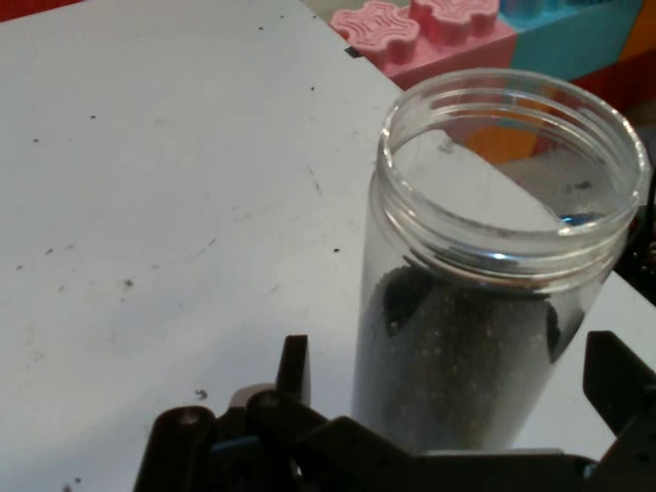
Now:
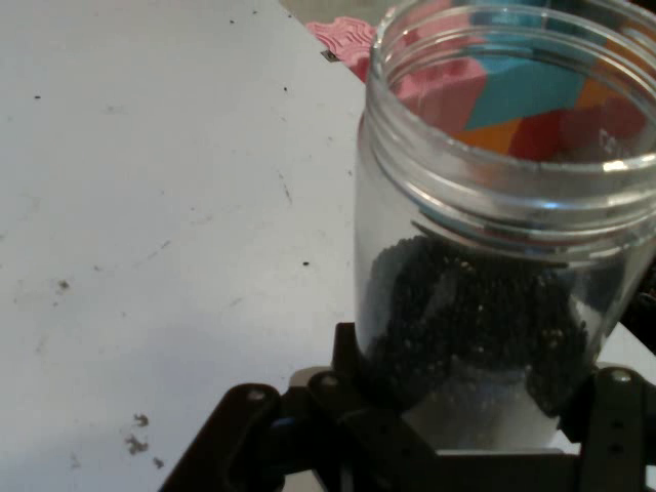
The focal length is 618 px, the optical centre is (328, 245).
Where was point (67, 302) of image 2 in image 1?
[132, 298]
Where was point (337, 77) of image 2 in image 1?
[361, 72]
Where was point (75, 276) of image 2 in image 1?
[137, 274]
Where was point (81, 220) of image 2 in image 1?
[138, 225]
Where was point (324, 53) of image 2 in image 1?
[348, 50]
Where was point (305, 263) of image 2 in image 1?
[336, 250]
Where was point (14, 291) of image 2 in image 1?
[87, 291]
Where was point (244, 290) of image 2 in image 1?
[282, 278]
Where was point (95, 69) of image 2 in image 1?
[141, 85]
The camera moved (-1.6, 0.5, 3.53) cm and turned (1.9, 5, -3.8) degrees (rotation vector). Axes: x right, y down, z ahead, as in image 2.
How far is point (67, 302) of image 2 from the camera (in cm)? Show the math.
Match in image 1: (132, 298)
Lens distortion: small
Without the rotation = (132, 298) rotated by (-1.9, -5, 3.8) degrees = (66, 305)
Shift in y = 305 - 302 = 3 px, too small to triangulate
Depth by eye ~ 29.6 cm
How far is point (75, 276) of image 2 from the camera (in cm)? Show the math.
Match in image 1: (137, 274)
Lens distortion: small
Without the rotation = (137, 274) rotated by (-1.9, -5, 3.8) degrees = (73, 281)
Shift in y = 281 - 276 = 5 px, too small to triangulate
Depth by eye ~ 30.7 cm
